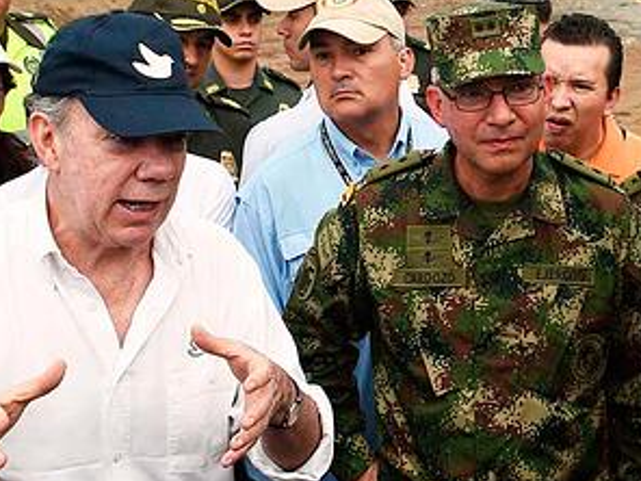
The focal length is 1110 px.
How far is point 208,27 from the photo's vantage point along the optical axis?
193 inches

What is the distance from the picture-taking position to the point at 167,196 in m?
2.31

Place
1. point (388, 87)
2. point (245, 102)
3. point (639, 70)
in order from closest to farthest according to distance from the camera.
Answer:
point (388, 87), point (245, 102), point (639, 70)

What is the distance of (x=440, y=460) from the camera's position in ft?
9.04

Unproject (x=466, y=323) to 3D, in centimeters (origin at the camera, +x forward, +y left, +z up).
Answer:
(270, -35, -20)

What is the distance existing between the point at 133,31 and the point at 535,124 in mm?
981

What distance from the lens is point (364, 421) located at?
3.11 meters

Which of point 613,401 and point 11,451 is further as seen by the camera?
point 613,401

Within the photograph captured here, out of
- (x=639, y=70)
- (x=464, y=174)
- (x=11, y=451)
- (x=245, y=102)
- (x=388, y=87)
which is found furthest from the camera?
(x=639, y=70)

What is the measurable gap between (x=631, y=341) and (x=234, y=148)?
2.72 metres

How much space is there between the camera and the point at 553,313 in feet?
8.74

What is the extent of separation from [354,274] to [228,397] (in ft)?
1.88

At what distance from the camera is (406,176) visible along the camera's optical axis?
2.86m

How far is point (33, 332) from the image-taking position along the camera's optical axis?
231 centimetres

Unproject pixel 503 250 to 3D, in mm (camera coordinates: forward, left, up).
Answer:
(2706, -446, -26)

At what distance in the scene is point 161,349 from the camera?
2.36 metres

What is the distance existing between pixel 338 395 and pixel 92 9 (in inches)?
560

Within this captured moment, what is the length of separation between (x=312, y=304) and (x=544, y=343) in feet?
1.97

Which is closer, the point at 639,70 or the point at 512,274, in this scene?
the point at 512,274

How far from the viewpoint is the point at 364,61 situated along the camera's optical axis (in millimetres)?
3661

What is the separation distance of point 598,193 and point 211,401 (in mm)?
1080

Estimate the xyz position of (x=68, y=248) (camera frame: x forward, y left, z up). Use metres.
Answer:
(2.37, 0.50, -0.01)

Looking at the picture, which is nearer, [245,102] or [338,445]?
[338,445]
